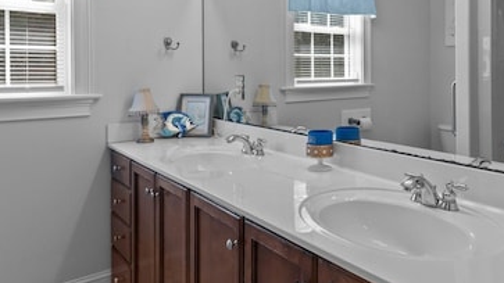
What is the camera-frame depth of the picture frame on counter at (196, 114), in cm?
253.1
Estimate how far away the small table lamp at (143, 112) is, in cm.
236.9
